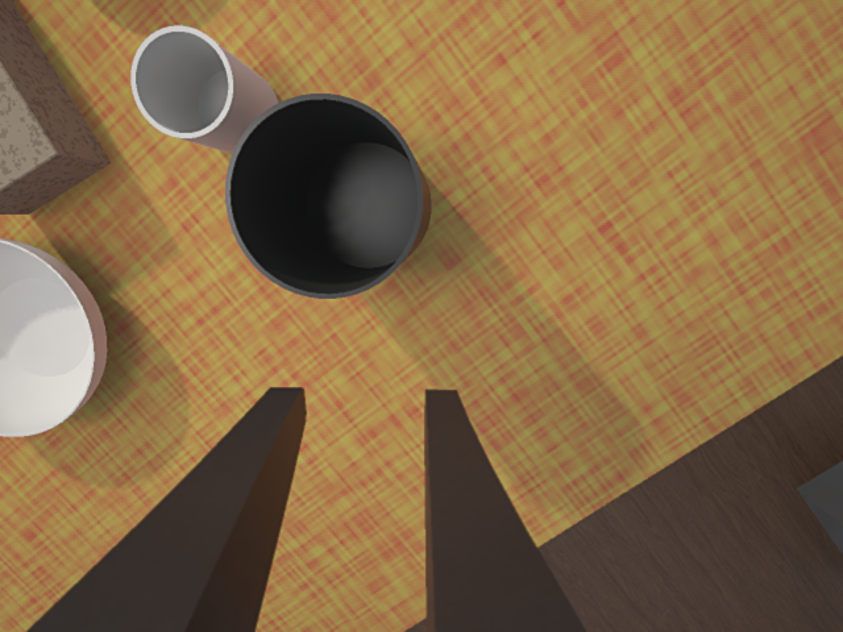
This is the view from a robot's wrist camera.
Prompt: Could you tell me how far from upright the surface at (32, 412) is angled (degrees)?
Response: 39

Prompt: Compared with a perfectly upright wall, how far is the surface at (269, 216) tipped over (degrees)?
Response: 0

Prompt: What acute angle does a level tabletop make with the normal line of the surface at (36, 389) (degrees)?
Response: 60

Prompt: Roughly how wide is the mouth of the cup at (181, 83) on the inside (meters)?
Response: 0.047

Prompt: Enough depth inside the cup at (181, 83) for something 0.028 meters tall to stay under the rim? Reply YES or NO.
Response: YES

